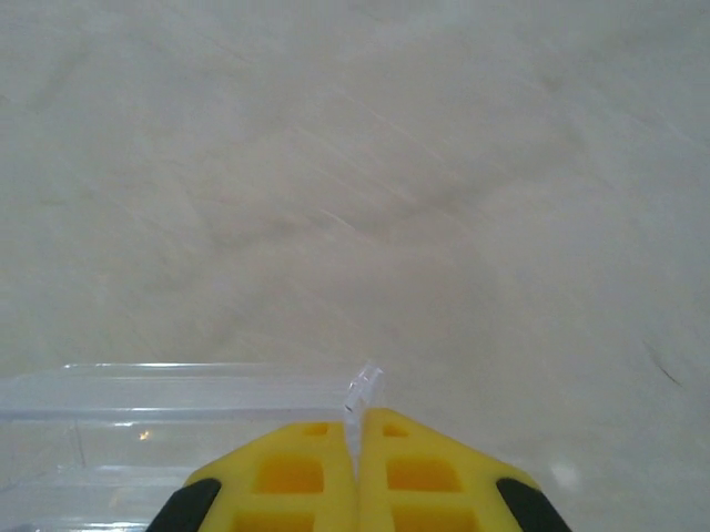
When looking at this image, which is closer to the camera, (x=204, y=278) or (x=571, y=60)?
(x=571, y=60)

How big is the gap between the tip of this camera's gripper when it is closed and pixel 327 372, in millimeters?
101

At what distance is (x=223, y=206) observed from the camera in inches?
7.60

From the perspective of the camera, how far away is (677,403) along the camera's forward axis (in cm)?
16.7

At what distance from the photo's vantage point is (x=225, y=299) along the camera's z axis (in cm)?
19.8

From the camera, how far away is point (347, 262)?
0.18m

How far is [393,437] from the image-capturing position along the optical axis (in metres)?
0.08

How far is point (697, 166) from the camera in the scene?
156mm

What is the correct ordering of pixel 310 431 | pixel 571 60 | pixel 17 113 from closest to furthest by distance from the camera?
pixel 310 431 < pixel 571 60 < pixel 17 113

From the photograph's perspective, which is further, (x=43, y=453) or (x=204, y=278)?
(x=43, y=453)

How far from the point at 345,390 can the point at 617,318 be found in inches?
4.43

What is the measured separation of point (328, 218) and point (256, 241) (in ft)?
0.11

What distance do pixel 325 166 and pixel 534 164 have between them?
0.270 feet

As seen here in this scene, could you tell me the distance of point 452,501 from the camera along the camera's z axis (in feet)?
0.19

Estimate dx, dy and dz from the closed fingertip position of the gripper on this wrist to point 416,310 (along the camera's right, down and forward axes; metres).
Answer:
(0.026, -0.017, 0.089)

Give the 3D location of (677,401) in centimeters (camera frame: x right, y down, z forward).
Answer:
(12.6, 5.2, 16.7)

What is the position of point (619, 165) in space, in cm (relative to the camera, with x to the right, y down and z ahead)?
(10.0, -3.8, 16.1)

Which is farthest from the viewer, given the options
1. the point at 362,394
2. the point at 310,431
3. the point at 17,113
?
the point at 17,113

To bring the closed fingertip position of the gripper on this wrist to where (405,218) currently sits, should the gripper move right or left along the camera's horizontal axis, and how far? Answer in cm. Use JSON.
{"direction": "right", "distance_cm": 2.1}

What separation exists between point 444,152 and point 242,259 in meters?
0.10

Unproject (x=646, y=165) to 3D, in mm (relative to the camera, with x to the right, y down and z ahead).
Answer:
(109, -38, 159)

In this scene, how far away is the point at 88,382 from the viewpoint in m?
0.21

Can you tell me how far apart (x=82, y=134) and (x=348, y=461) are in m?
0.21

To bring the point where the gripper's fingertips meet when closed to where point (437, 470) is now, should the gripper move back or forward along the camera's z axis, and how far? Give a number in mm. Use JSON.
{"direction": "back", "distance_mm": 23}

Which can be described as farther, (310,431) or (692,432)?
(692,432)

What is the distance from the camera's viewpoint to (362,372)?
189mm

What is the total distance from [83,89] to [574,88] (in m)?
0.21
